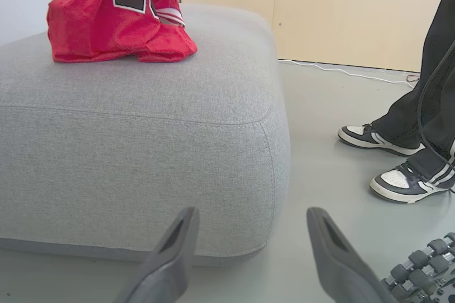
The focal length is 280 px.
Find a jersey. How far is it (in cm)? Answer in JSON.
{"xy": [118, 22], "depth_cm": 34.9}
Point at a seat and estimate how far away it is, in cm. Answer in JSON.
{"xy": [96, 139], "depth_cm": 32.2}
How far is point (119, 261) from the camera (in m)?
0.517
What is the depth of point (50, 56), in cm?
37.8
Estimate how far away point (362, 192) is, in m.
0.781
